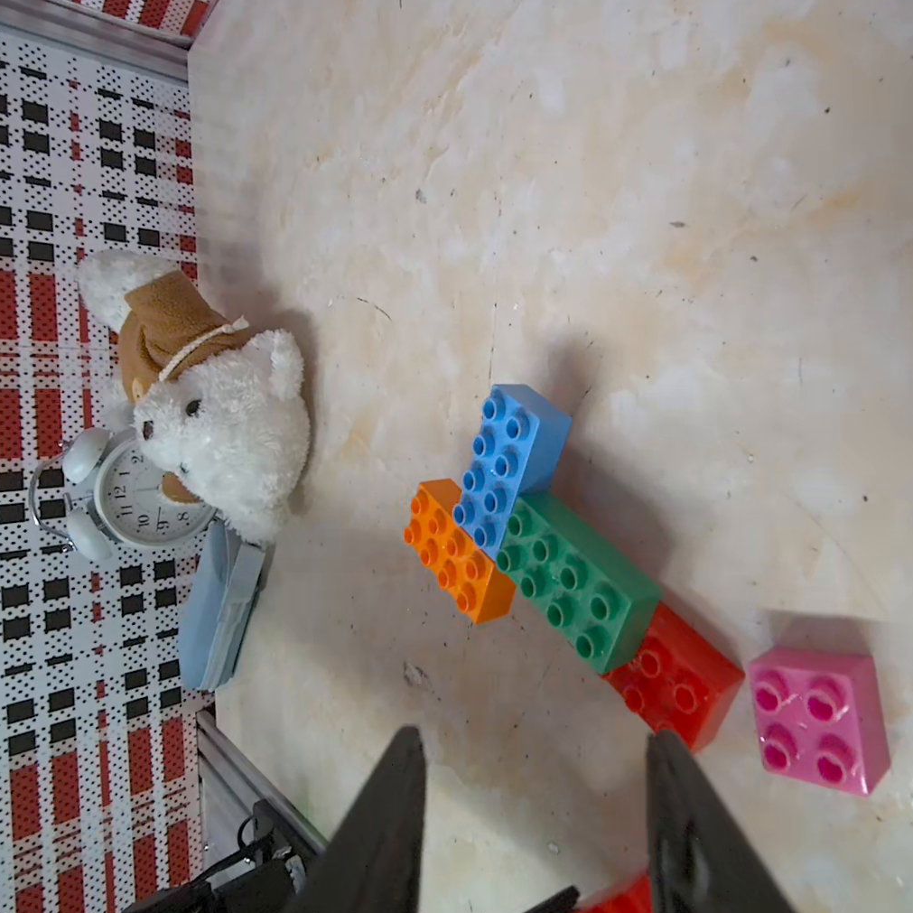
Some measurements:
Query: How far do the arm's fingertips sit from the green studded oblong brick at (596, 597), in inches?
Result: 4.9
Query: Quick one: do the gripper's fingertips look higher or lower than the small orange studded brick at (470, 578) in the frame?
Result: lower
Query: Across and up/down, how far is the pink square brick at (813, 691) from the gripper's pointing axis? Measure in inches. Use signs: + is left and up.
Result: -3.3, -2.2
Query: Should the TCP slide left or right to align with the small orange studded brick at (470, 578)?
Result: left
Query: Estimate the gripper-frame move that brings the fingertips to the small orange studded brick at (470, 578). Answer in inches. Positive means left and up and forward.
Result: 0.9, -3.6, 6.0
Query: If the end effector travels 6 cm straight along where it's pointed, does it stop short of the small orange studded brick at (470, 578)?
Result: yes
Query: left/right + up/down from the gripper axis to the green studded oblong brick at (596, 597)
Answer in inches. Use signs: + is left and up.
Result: -1.0, -2.4
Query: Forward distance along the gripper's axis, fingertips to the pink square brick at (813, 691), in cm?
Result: 6.5
